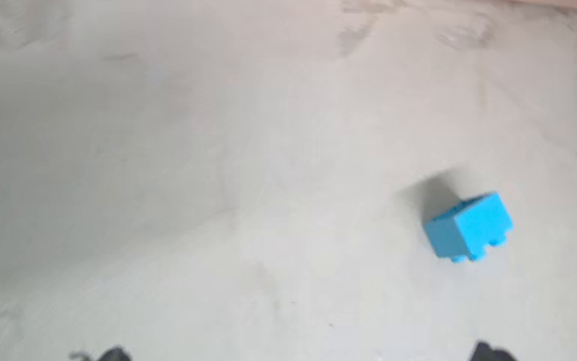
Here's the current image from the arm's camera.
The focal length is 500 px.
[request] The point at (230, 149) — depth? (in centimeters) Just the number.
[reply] 25.4
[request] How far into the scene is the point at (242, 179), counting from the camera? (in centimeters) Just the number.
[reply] 25.4
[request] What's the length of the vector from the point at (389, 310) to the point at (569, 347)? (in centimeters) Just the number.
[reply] 11.1
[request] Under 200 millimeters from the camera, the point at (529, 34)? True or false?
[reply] false
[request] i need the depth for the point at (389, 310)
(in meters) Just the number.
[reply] 0.262
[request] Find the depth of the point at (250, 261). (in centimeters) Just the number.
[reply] 24.8
